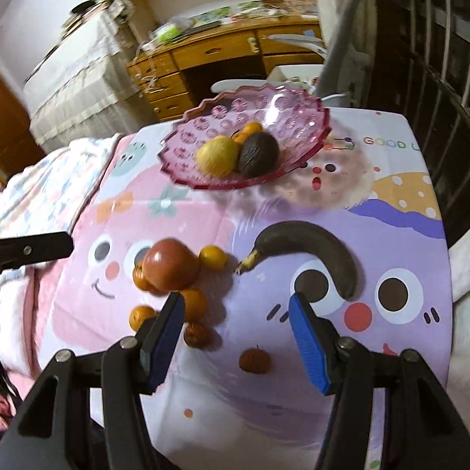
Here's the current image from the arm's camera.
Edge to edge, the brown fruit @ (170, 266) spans 0.060 metres.
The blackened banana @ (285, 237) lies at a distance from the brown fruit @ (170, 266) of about 0.132 metres.
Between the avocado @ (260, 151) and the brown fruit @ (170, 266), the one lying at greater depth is the avocado.
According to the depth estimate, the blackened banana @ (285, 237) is 0.265 metres from the camera.
